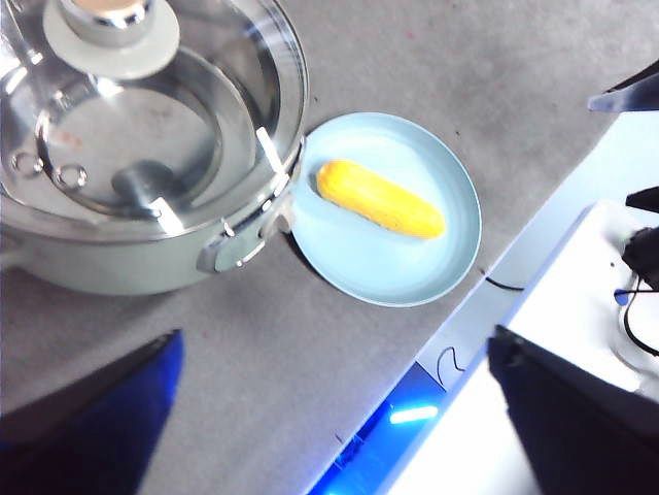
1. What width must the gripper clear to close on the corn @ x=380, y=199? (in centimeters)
Something like 4.2 centimeters.
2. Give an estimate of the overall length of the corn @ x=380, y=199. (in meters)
0.134 meters, roughly.
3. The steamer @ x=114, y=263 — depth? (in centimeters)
Estimated at 28.1 centimeters.
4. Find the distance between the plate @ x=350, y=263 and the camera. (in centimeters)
Looks like 43.2 centimeters.
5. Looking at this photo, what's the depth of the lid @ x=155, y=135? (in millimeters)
Depth: 381 millimeters.
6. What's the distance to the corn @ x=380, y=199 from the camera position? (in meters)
Looks like 0.428 meters.
